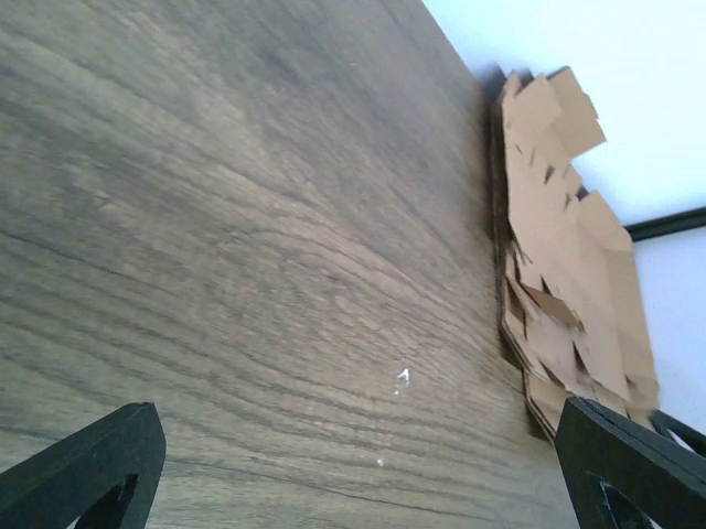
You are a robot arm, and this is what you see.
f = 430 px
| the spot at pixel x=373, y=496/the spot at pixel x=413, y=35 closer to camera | The spot at pixel x=373, y=496. |
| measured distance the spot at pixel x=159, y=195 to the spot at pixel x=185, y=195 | 0.013 m. |
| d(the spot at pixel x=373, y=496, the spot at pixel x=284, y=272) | 0.144 m. |
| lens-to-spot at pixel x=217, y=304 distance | 0.207 m. |
